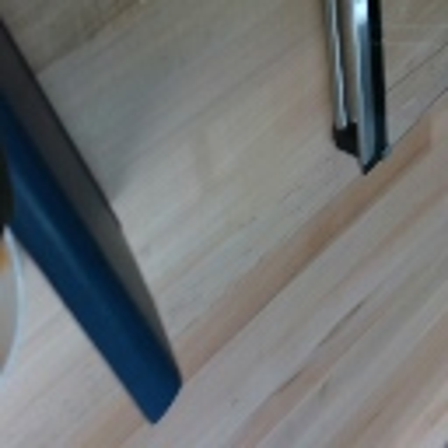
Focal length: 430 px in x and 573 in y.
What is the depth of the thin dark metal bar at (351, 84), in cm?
31.4
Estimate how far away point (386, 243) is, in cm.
42.6
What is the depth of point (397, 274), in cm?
44.7
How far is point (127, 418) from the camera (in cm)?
33.3
